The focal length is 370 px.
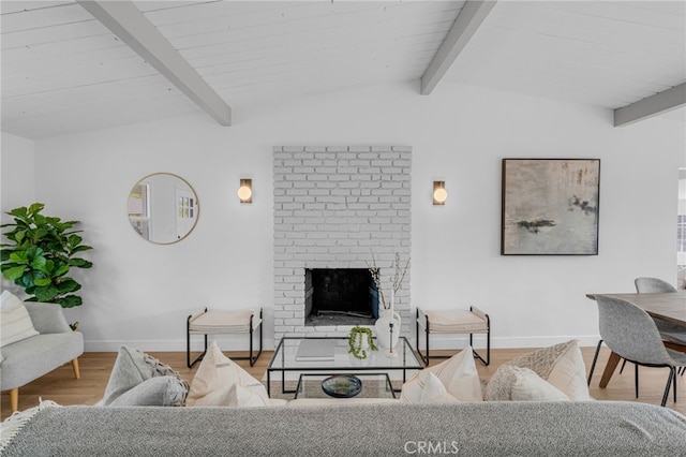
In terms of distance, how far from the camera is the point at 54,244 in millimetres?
3297

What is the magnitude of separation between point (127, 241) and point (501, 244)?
3.74 m

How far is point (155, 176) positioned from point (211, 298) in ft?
4.33

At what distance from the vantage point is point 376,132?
3.73 m

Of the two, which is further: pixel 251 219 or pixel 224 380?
pixel 251 219

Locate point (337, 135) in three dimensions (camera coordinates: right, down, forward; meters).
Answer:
(-0.06, -0.92, 3.71)

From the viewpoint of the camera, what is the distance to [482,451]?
3.06ft

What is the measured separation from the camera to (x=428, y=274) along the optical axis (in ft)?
12.4

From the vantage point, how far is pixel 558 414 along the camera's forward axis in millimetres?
1027

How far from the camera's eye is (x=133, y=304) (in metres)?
3.72

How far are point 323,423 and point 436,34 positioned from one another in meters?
2.74

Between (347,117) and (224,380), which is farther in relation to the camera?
(347,117)

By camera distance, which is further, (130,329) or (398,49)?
(130,329)

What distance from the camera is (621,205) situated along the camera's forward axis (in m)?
3.86

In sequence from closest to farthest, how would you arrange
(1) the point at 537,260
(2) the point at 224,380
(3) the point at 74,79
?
(2) the point at 224,380 < (3) the point at 74,79 < (1) the point at 537,260

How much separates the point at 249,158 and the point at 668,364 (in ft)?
11.8

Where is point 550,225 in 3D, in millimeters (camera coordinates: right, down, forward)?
(2100, -27, 3793)

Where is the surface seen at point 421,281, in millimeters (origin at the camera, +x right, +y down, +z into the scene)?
(796, 536, 3787)

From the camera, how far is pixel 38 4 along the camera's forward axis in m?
1.73

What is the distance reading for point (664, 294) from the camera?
3018 mm

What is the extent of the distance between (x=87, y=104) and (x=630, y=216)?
5.17m

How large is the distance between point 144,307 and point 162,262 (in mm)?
484

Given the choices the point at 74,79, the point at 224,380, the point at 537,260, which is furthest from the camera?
the point at 537,260
